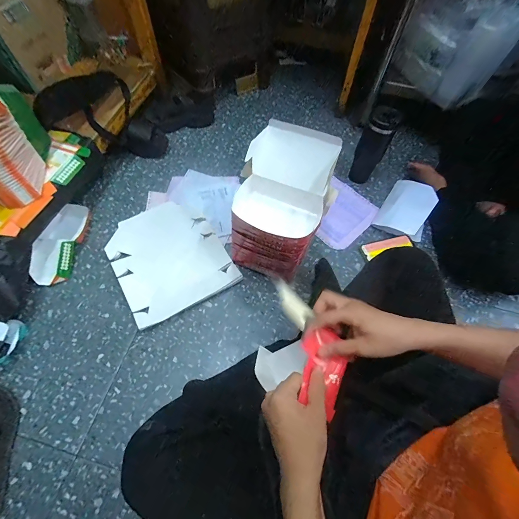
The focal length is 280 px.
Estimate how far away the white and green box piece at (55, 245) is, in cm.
80.2
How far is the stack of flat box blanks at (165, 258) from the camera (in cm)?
81.0
